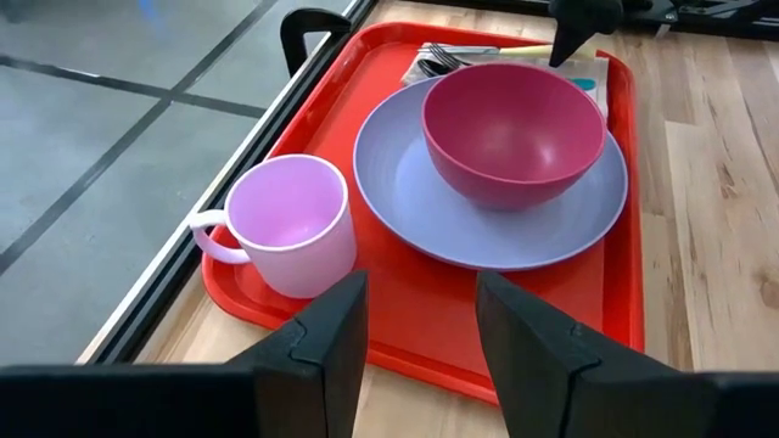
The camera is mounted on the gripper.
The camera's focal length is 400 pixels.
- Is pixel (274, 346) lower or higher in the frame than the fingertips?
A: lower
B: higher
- A: lower
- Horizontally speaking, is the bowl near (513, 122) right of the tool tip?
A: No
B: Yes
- B: Yes
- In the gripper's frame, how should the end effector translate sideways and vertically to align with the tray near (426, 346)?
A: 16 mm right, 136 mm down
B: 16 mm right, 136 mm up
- A: 16 mm right, 136 mm down
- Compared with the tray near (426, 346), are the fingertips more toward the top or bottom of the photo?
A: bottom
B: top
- B: top
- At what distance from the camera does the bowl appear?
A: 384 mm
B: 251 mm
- A: 384 mm
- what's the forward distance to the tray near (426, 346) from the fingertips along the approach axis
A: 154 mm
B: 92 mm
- A: 154 mm
